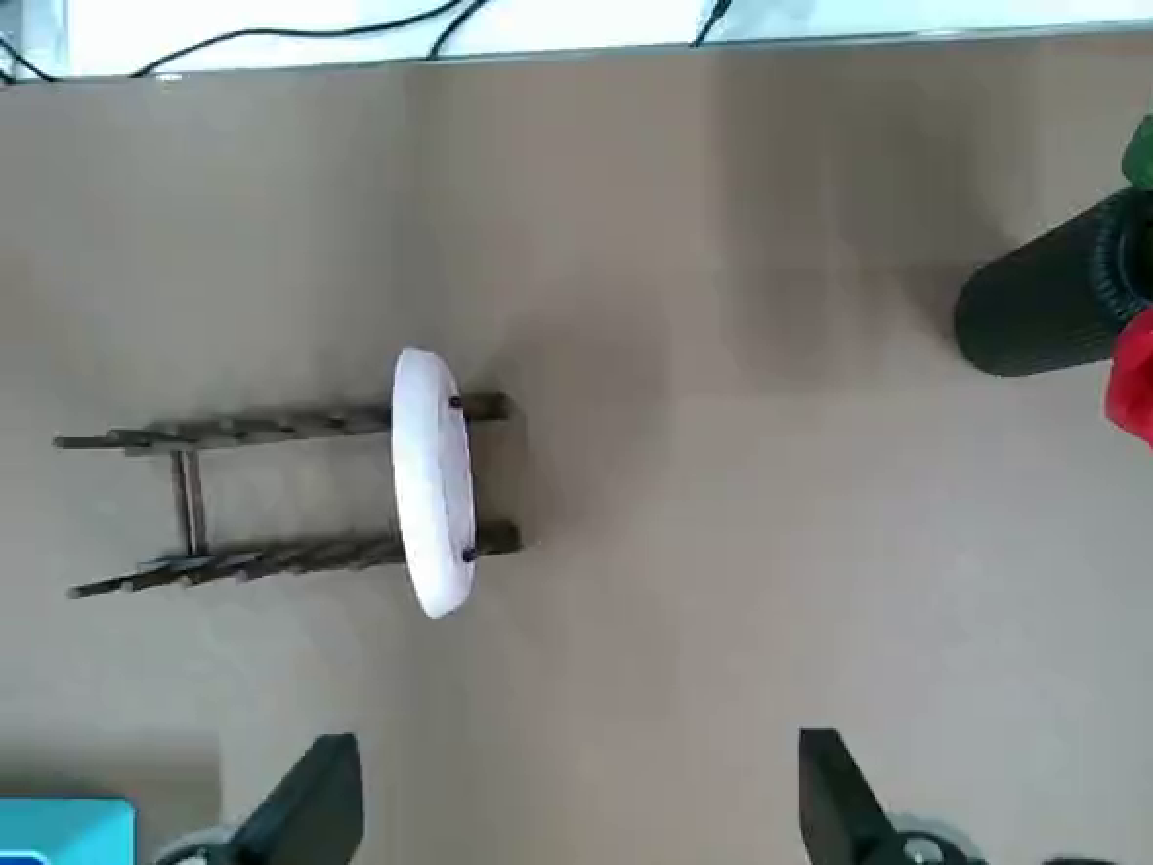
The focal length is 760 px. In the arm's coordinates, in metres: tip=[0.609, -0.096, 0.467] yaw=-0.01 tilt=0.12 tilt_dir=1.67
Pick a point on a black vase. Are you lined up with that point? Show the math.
Black vase: pixel (1048, 307)
Spot straight below the gripper: (627, 541)
Error right in the image ≈ 0.269 m
Error up in the image ≈ 0.158 m
Image right, in the arm's axes = (cos(yaw), sin(yaw)) = (cos(-0.01), sin(-0.01)) = (1.000, -0.010)
Image up, in the arm's axes = (-sin(yaw), cos(yaw)) = (0.010, 1.000)
Move = error right × image right + error up × image up = 0.269 × (1.000, -0.010) + 0.158 × (0.010, 1.000) = (0.271, 0.155) m
Goal = tip + move = (0.609, -0.096) + (0.271, 0.155) = (0.880, 0.059) m
Distance to move = √(0.271² + 0.155²) = 0.312 m
Lined up (within 0.02 m)? 0.312 ≥ 0.02, so no
